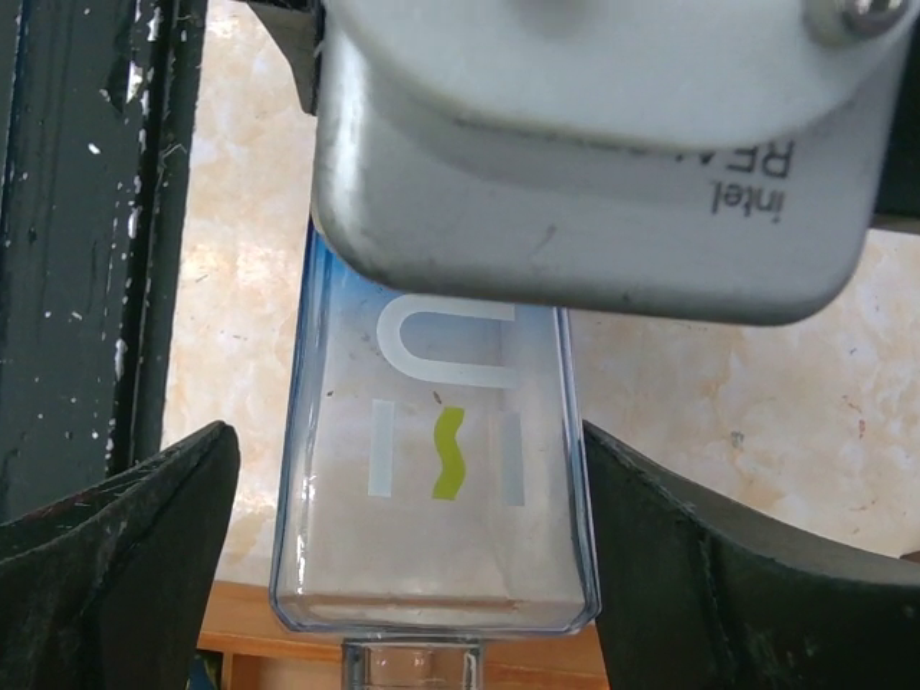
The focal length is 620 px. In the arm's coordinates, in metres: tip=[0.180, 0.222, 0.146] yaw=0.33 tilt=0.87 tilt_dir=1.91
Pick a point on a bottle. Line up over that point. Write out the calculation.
Bottle: pixel (436, 539)
Going straight down, the gripper lands at: (400, 435)
Offset right in the picture ≈ 0.007 m
Offset up in the picture ≈ -0.014 m
Picture right, in the arm's axes = (cos(yaw), sin(yaw)) = (cos(0.33), sin(0.33)) = (0.946, 0.324)
Picture up, in the arm's axes = (-sin(yaw), cos(yaw)) = (-0.324, 0.946)
Move = offset right × picture right + offset up × picture up = 0.007 × (0.946, 0.324) + (-0.014) × (-0.324, 0.946) = (0.011, -0.011) m
New position = tip + move = (0.180, 0.222) + (0.011, -0.011) = (0.191, 0.211) m
Distance to move = √(0.011² + (-0.011)²) = 0.016 m
Lined up already (within 0.02 m)? 0.016 < 0.02, so yes
